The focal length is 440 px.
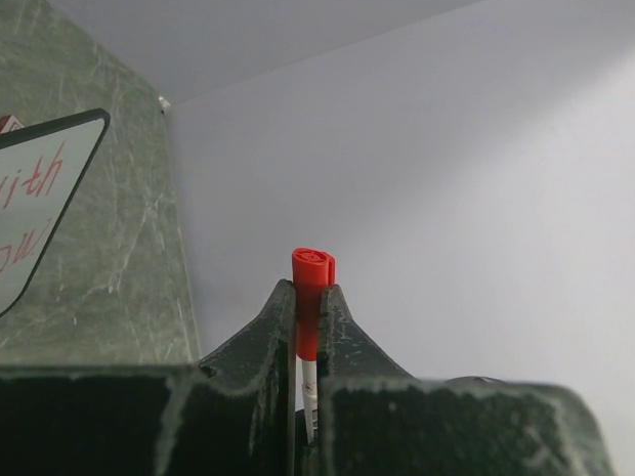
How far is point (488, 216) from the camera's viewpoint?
71.1 centimetres

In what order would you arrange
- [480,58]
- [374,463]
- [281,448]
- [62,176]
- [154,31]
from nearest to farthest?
1. [374,463]
2. [281,448]
3. [62,176]
4. [154,31]
5. [480,58]

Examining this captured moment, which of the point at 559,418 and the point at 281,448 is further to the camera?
the point at 281,448

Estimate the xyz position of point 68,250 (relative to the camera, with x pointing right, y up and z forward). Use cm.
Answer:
(-28.3, -1.4, 50.9)

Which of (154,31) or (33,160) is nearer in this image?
(33,160)

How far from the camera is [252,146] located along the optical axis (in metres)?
0.829

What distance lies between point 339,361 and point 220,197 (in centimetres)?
77.3

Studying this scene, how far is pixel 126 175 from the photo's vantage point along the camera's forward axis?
66.0 cm

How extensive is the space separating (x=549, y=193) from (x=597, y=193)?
71 millimetres

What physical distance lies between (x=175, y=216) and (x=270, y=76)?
1.051 feet

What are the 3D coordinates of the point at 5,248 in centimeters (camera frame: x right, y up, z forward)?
(-21.0, -0.7, 30.2)

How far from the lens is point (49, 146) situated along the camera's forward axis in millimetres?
268

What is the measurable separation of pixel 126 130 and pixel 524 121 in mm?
641

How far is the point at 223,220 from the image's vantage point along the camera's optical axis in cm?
81.8

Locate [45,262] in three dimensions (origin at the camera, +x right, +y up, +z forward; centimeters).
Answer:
(-28.8, -2.6, 47.4)

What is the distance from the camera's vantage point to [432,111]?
76.0 cm

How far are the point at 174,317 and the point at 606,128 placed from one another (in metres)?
0.745

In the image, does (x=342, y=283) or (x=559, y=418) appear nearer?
(x=559, y=418)

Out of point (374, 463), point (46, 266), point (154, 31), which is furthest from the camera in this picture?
point (154, 31)

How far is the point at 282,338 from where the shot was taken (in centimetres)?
9.6

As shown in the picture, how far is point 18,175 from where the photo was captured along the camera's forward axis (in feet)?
0.838

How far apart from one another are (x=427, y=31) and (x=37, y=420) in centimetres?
87.3

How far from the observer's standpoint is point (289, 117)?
82.1cm
